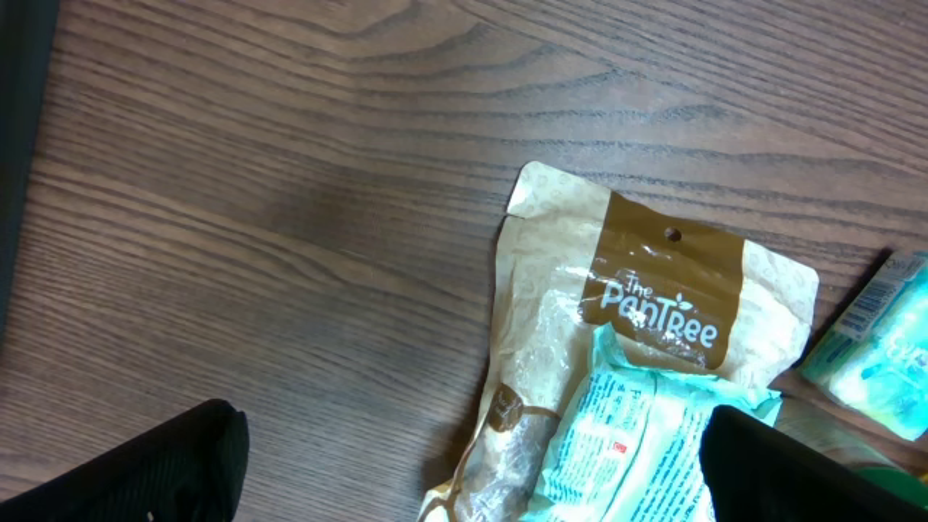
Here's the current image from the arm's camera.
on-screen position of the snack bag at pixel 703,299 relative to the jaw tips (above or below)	above
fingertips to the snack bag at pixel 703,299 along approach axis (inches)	4
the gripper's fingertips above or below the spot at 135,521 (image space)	above
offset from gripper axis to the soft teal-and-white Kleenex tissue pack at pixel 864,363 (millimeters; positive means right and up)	(+182, -62)
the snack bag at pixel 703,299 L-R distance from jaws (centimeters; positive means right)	+11
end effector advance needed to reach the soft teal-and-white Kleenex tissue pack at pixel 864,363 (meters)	0.10
